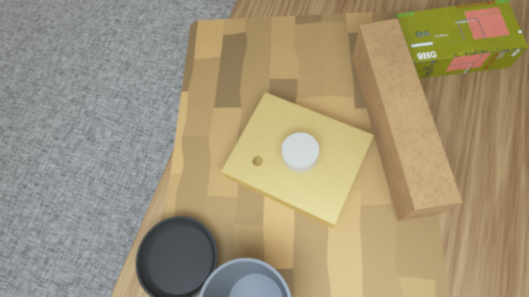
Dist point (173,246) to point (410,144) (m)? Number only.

0.33

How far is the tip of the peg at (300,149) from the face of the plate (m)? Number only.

0.02

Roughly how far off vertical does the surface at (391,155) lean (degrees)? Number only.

0

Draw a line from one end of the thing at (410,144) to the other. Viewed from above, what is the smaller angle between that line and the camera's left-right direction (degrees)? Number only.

82

